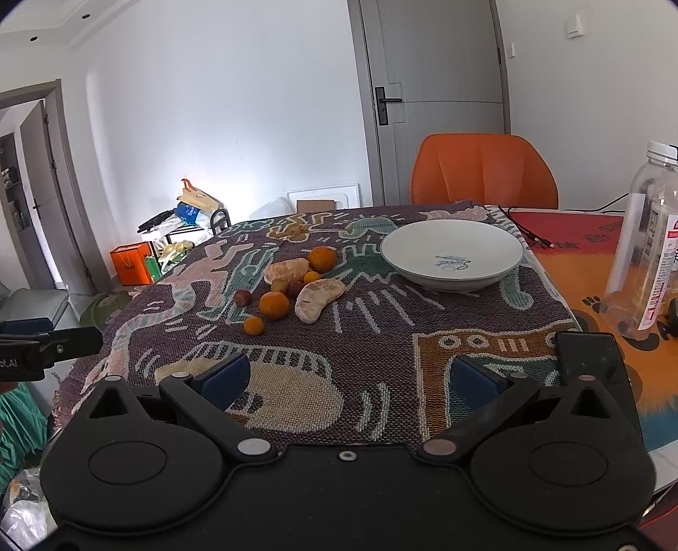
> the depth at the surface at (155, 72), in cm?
The depth is 159.1 cm.
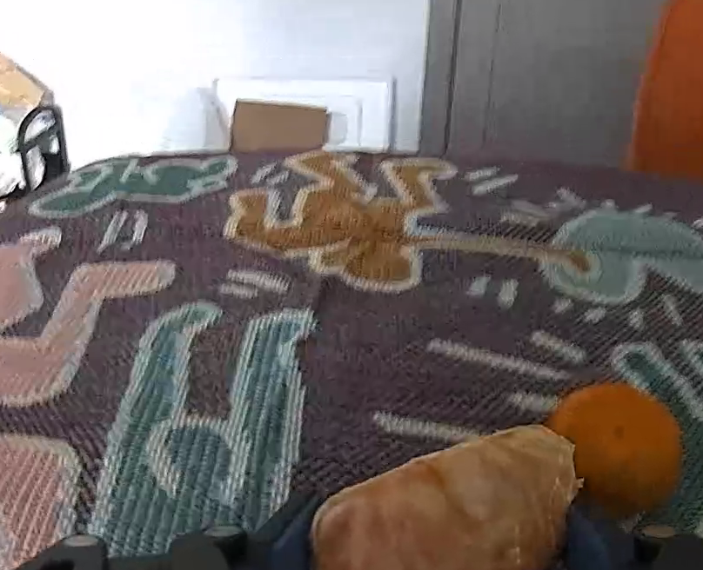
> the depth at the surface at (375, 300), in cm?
The depth is 27.7 cm.
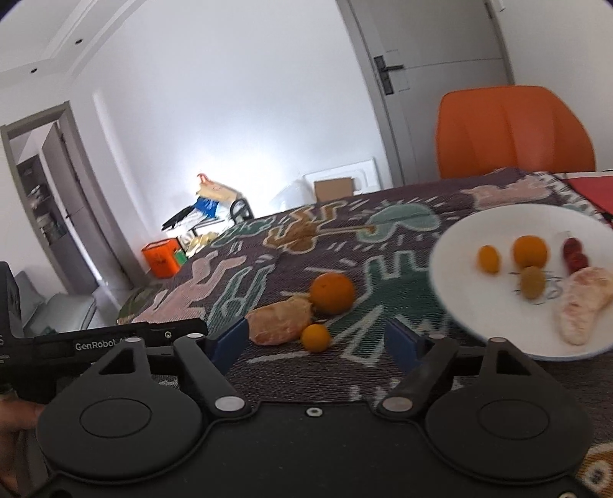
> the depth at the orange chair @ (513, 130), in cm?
The depth is 57.5 cm.
